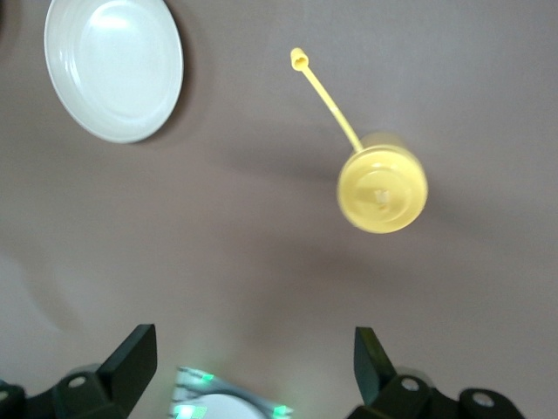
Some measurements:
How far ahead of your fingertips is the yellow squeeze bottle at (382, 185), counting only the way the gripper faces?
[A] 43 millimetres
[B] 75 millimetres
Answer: [B] 75 millimetres
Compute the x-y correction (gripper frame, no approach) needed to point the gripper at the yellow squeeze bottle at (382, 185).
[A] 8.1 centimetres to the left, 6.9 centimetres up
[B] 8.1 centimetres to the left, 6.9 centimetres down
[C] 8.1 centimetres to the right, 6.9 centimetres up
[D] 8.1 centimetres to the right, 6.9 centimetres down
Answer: [C] 8.1 centimetres to the right, 6.9 centimetres up
